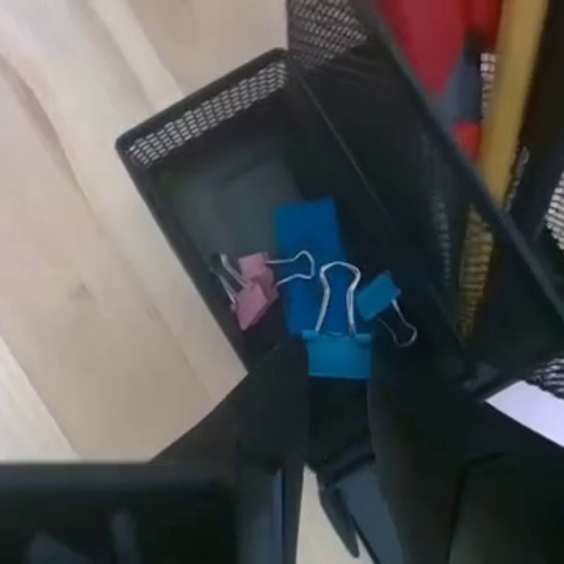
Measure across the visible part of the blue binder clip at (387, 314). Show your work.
True span ≈ 2.3 cm
Opposite edges: (368, 285), (407, 345)
Span in pixels = √((407 − 368)² + (345 − 285)²) = 72 px
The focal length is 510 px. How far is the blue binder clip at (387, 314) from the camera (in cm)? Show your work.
Depth = focal length × true span / span in pixels = 510 × 2.3 / 72 = 16.3 cm
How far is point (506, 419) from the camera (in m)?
0.069
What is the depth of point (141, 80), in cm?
16.8
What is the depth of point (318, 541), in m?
0.167
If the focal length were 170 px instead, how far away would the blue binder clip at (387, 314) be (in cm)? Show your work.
Depth = focal length × true span / span in pixels = 170 × 2.3 / 72 = 5.4 cm
